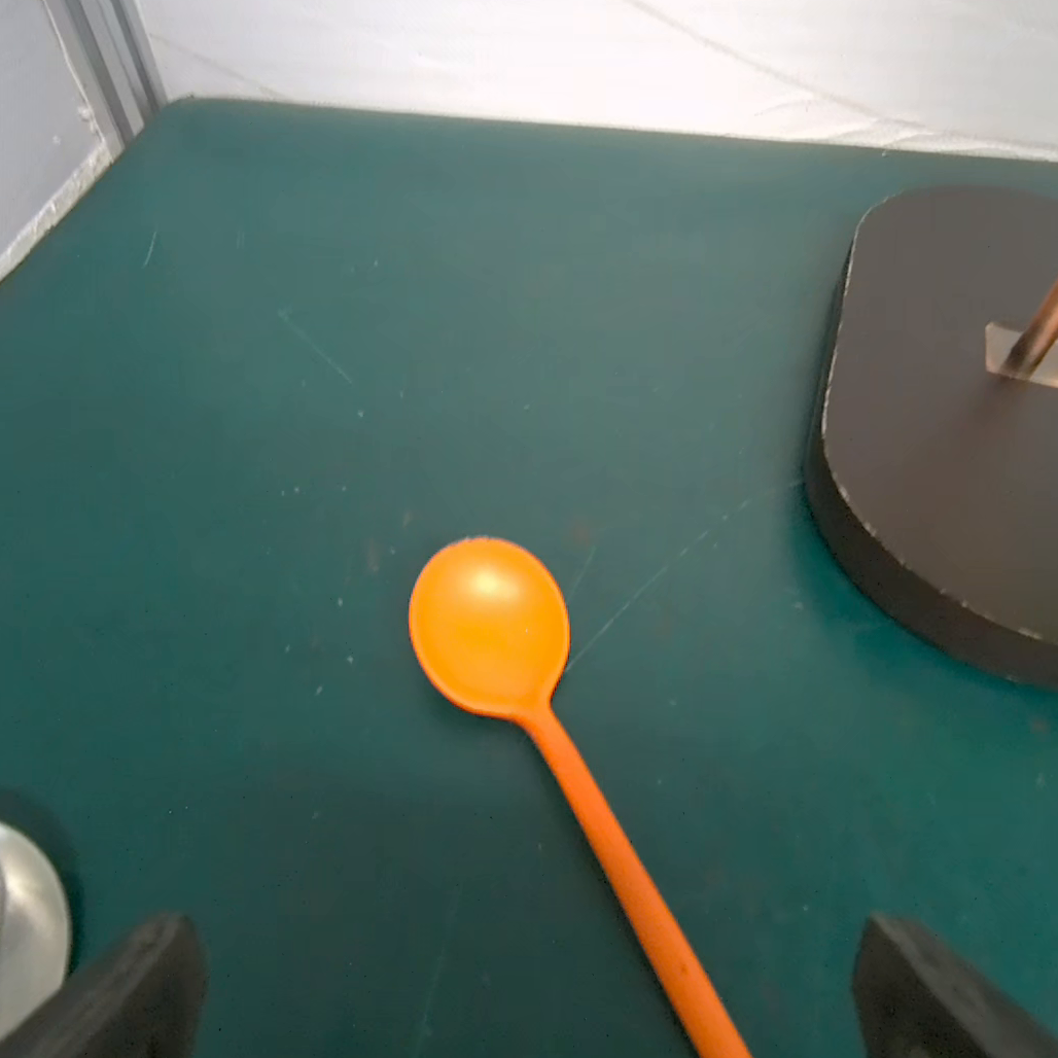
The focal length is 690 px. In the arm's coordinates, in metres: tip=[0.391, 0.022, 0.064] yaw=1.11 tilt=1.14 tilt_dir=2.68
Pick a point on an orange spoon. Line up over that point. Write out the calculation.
Orange spoon: at (489, 608)
Where the gripper would land: (532, 1019)
Offset right in the image: about -0.011 m
Offset up in the image: about 0.081 m
Image right, in the arm's axes = (cos(yaw), sin(yaw)) = (cos(1.11), sin(1.11)) = (0.445, 0.896)
Image up, in the arm's axes = (-sin(yaw), cos(yaw)) = (-0.896, 0.445)
Move = offset right * image right + offset up * image up = -0.011 * (0.445, 0.896) + 0.081 * (-0.896, 0.445) = (-0.077, 0.026) m
Target = tip + move = (0.391, 0.022) + (-0.077, 0.026) = (0.314, 0.048) m
Length of the move = sqrt((-0.077)^2 + 0.026^2) = 0.081 m
Lined up already (within 0.02 m)? 0.081 >= 0.02, so no
